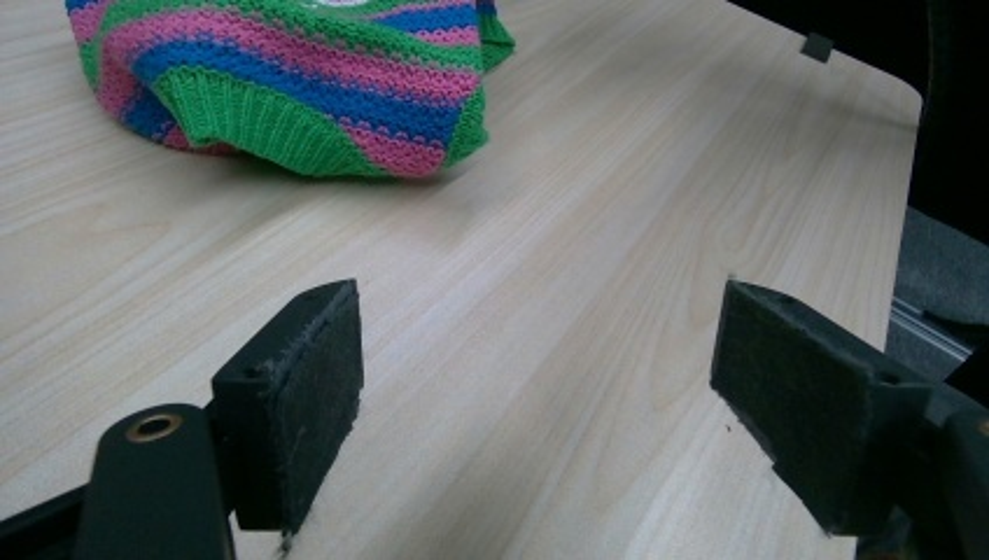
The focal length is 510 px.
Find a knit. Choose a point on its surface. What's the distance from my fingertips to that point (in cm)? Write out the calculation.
Where the fingertips would meet: pixel (537, 313), depth ≈ 11.4 cm
Knit: pixel (304, 89), depth ≈ 17.7 cm
Ahead = object depth - fingertip depth = 17.7 - 11.4 = 6.3 cm
Right of the fingertips ≈ -7.7 cm
Down from the fingertips ≈ -7.4 cm
Distance = √(ahead² + right² + down²) = √(6.3² + (-7.7)² + (-7.4)²) = 12.4 cm
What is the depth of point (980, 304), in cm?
126.6
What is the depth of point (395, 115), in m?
0.18
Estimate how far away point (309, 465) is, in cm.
7.1
